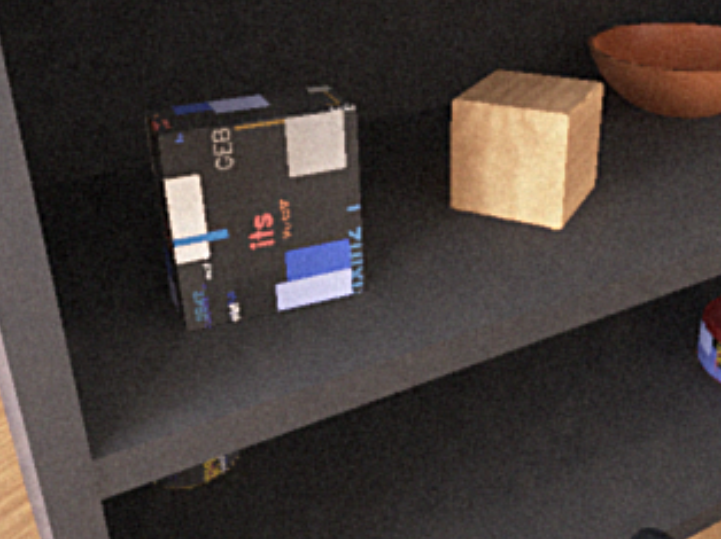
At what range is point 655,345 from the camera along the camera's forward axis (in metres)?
0.58

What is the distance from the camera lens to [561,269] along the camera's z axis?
0.36 meters

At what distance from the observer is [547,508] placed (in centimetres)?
45.9

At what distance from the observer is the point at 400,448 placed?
1.661 feet

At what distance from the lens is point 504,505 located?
462 millimetres

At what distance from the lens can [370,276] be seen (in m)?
0.36

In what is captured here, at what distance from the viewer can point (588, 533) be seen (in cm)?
44.2

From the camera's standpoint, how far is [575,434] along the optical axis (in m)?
0.51
